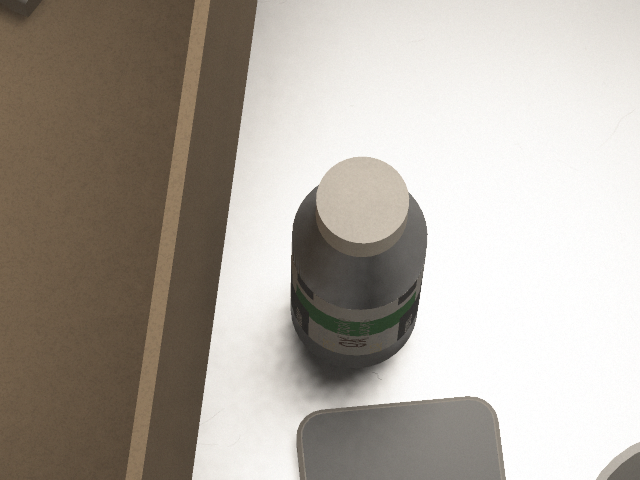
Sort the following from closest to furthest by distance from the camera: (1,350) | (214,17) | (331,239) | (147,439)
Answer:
(147,439) → (214,17) → (331,239) → (1,350)

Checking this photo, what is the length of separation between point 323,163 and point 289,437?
104 mm

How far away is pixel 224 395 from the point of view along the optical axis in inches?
41.32

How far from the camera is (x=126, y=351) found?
1051 mm

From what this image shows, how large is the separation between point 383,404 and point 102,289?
0.356 feet

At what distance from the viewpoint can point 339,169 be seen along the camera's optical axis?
96.4 centimetres

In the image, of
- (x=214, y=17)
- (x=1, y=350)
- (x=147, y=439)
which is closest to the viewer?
(x=147, y=439)

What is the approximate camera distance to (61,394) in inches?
41.17

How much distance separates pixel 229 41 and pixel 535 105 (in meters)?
0.163

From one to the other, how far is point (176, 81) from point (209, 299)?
0.341 ft

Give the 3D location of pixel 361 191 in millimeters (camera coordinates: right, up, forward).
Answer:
(13, 16, 962)

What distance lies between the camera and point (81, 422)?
1042 mm

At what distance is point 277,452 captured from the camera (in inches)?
41.05

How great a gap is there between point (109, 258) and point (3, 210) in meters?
0.042

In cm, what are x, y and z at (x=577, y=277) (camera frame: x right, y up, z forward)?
(9.2, -1.3, 106.7)

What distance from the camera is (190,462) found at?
1.020m

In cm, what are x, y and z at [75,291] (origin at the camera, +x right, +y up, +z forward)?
(-8.7, -1.8, 105.9)

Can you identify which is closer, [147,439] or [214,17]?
[147,439]

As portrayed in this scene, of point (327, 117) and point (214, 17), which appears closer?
point (214, 17)

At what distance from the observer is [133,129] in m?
1.081

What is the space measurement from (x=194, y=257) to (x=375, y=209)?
0.071 meters

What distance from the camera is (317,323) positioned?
3.350ft
